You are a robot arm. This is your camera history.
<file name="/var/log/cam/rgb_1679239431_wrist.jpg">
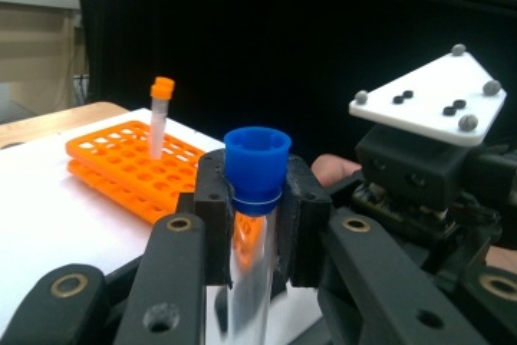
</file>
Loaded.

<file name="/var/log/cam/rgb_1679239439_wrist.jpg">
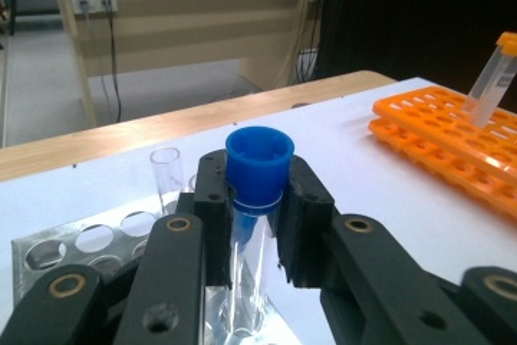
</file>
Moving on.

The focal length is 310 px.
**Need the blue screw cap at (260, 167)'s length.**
2.7 cm

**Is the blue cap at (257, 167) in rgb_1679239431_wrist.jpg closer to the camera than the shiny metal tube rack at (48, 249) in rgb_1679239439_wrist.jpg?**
yes

